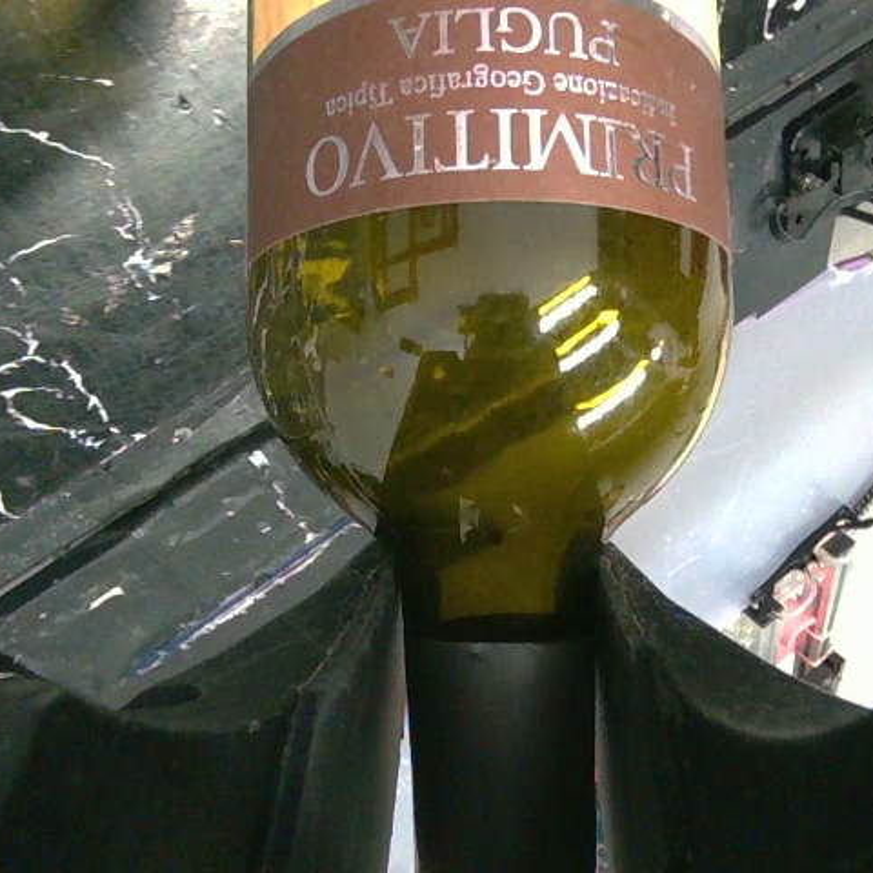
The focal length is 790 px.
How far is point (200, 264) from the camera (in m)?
0.247
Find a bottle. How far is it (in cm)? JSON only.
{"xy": [491, 200], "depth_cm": 9.2}
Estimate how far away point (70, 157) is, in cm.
20.8
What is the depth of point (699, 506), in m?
0.575
